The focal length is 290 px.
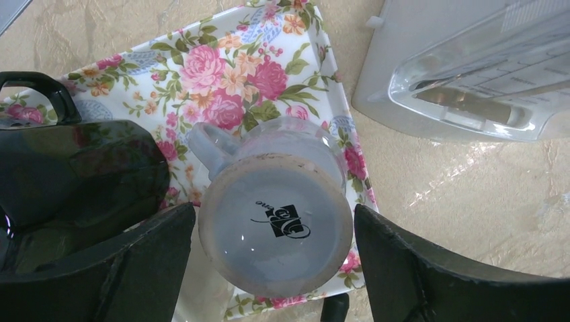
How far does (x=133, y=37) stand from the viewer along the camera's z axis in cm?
20.7

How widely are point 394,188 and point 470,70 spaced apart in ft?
0.385

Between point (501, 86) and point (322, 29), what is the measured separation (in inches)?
4.13

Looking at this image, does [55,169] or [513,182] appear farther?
[513,182]

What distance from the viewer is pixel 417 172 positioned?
0.210 meters

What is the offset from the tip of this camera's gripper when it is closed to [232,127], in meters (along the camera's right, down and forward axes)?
(-0.033, -0.050, 0.063)

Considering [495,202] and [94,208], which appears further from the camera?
[495,202]

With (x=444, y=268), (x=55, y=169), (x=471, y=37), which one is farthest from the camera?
(x=55, y=169)

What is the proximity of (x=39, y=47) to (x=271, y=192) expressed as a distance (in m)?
0.225

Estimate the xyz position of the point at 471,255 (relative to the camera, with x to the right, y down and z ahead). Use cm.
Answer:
(14.0, 7.1, 21.9)

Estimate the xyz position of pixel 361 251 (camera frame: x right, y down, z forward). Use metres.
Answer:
(0.033, 0.041, 0.132)

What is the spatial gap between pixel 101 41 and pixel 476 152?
0.927 feet

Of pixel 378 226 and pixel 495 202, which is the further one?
pixel 495 202

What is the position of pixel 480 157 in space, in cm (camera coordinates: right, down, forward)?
(13.7, -0.4, 20.4)

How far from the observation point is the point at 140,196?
194 millimetres

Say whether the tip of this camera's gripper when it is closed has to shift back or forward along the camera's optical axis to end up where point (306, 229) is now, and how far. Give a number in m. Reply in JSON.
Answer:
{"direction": "back", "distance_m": 0.026}

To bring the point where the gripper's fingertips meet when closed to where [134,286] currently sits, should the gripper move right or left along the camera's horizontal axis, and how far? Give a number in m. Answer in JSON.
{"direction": "left", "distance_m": 0.040}

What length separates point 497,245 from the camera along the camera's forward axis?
0.216 m

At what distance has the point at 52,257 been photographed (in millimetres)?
139

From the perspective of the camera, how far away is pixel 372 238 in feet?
0.382

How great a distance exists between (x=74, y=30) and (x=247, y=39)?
12.9 cm

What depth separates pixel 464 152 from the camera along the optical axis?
0.204 m

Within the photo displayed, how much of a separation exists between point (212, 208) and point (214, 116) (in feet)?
0.349

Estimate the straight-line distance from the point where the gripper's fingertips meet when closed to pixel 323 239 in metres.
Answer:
0.035

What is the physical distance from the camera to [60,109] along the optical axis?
20.0 cm

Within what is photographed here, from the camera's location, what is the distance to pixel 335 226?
0.396ft

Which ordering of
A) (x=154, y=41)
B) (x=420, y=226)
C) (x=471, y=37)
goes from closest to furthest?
(x=471, y=37) → (x=154, y=41) → (x=420, y=226)
